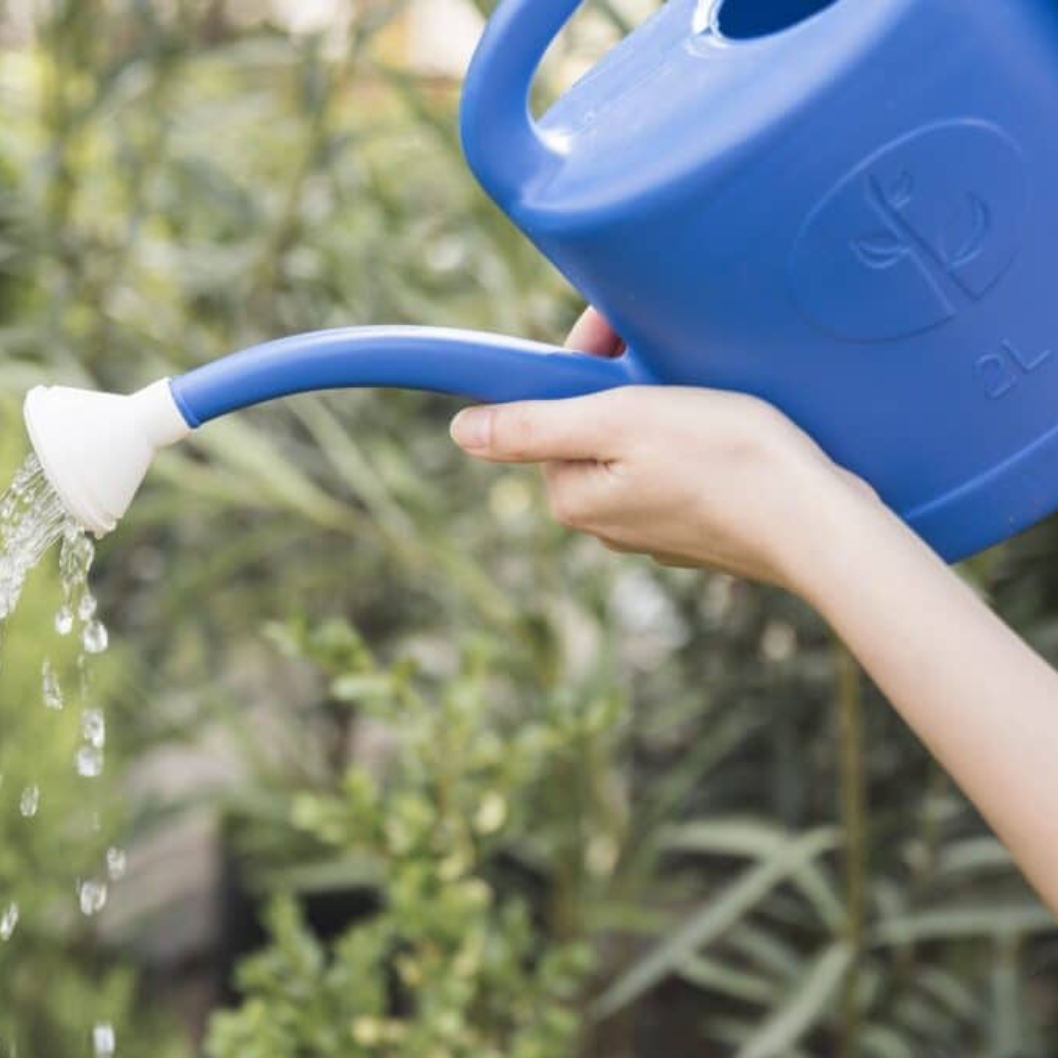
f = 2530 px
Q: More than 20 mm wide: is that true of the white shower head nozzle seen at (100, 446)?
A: Yes
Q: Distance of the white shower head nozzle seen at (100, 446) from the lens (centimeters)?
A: Somewhere near 91.7 cm.
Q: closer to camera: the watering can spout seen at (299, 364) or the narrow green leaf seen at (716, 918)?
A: The watering can spout is closer.
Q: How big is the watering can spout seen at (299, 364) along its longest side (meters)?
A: Estimated 0.218 m.
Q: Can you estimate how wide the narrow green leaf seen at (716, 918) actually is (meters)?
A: 0.017 m or so.
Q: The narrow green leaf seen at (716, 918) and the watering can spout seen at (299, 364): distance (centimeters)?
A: Close to 56.8 cm.
